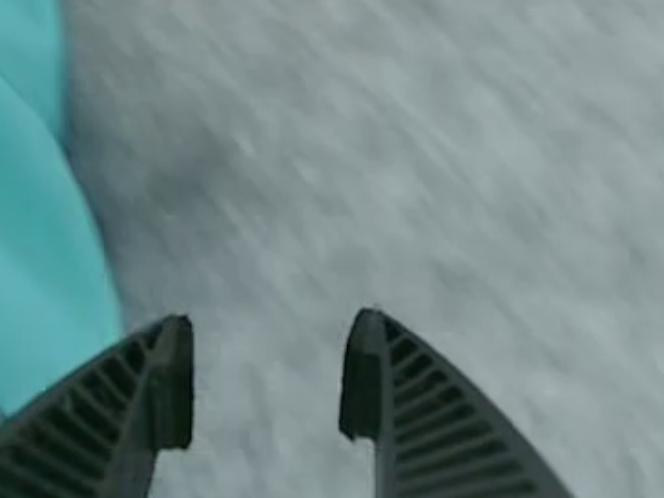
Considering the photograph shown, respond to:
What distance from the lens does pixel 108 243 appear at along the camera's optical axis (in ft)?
0.66

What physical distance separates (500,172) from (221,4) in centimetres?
8.3

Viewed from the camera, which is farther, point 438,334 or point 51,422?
point 438,334

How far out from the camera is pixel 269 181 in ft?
0.65

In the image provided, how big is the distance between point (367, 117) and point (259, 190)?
0.103 feet

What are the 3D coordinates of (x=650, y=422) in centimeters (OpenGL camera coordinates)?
(6.8, -3.7, -18.8)

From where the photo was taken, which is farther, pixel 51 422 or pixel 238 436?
pixel 238 436

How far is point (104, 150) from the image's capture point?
20.3 cm

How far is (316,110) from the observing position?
200mm

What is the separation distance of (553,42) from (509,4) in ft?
0.05

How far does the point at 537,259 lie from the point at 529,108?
36 mm

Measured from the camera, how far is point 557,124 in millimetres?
196

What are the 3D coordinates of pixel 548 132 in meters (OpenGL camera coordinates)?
(0.050, 0.027, -0.196)

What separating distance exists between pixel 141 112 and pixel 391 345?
0.362 feet

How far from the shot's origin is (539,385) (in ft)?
0.62

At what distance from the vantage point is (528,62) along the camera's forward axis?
198 mm

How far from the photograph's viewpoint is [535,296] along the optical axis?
0.633 ft

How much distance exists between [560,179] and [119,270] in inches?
4.19

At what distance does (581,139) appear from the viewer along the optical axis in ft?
0.64

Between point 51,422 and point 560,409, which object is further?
point 560,409

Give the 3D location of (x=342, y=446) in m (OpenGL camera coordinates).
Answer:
(0.002, -0.044, -0.192)
